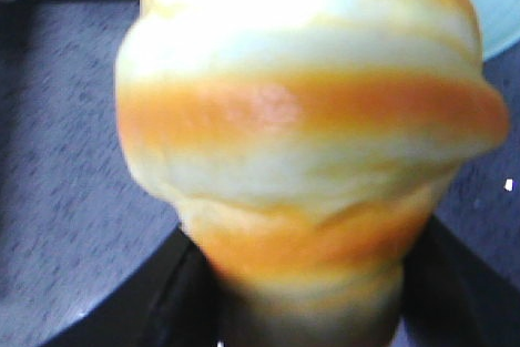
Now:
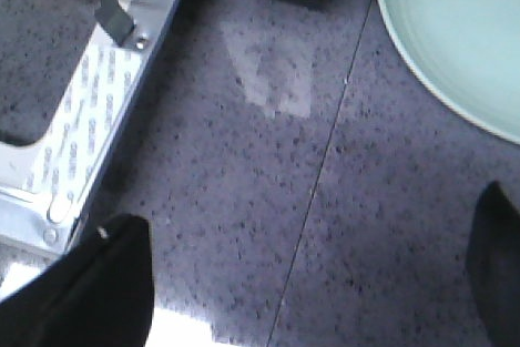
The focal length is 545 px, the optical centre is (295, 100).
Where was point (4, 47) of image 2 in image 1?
out of view
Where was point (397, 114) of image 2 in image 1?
hidden
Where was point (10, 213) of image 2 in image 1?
out of view
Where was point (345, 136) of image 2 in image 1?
hidden
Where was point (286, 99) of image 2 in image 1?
hidden
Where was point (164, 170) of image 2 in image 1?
[26, 207]
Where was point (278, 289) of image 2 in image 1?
hidden
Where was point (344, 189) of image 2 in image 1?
hidden
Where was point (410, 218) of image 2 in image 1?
hidden
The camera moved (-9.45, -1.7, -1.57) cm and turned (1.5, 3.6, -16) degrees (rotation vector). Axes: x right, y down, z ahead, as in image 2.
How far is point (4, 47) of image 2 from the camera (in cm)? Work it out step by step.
Same point in image 1: out of view, so can't triangulate
Depth by eye ≈ 29.9 cm
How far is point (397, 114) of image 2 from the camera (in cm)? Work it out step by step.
Same point in image 1: hidden, so can't triangulate
Depth by eye ≈ 29.1 cm
